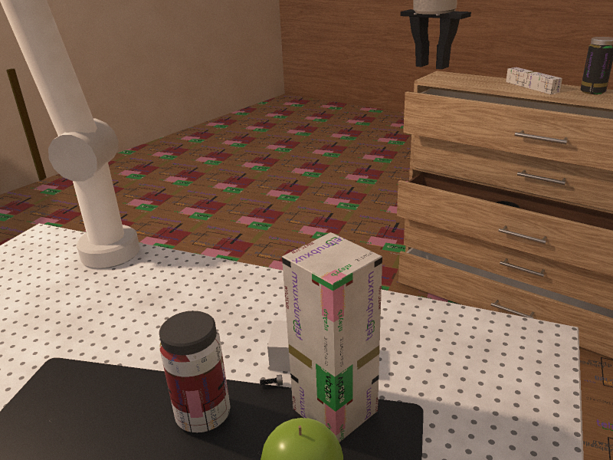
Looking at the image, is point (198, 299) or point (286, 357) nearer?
point (286, 357)

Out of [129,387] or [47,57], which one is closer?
[129,387]

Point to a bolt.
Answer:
(273,380)

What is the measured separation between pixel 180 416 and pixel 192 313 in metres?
0.112

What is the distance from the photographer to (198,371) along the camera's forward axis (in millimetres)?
546

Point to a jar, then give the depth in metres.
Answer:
(195, 370), 0.544 metres

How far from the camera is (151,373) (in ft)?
2.217

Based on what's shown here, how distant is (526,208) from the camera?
1765mm

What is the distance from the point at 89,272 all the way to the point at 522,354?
0.672m

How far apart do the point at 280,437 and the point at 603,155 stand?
4.216 ft

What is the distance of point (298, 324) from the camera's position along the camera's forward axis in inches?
21.27

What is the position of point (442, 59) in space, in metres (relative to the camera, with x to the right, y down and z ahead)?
(0.181, -0.227, 0.721)

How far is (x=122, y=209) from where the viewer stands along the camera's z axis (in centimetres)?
275.2

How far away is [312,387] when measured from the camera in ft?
1.851

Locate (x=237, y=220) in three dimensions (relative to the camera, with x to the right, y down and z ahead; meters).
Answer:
(-0.329, -0.046, 2.594)

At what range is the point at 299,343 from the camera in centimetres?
55.3

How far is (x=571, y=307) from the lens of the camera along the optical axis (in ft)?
5.460

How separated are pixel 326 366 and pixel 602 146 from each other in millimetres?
1216

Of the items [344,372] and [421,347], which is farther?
[421,347]

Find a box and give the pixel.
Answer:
[333,331]
